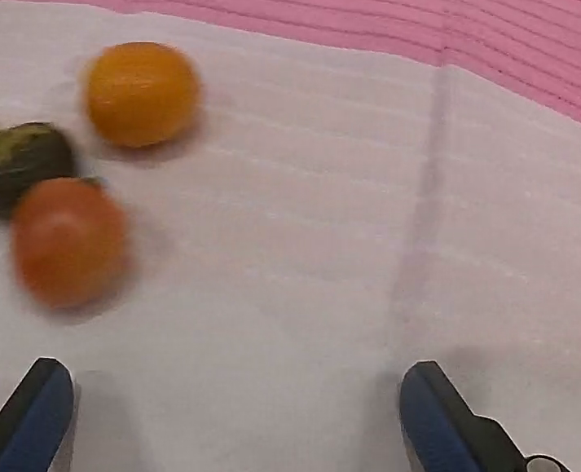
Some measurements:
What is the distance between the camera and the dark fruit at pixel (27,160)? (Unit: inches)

Maybe 5.5 inches.

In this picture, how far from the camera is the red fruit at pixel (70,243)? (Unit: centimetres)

11.7 centimetres, roughly.

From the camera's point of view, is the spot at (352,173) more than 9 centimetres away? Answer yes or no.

Yes.

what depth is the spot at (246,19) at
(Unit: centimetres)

Estimated at 22.0 centimetres.

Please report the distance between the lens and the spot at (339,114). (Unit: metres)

Roughly 0.185 metres from the viewpoint.

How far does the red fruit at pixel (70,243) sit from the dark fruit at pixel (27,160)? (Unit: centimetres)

I'd say 4.3 centimetres.

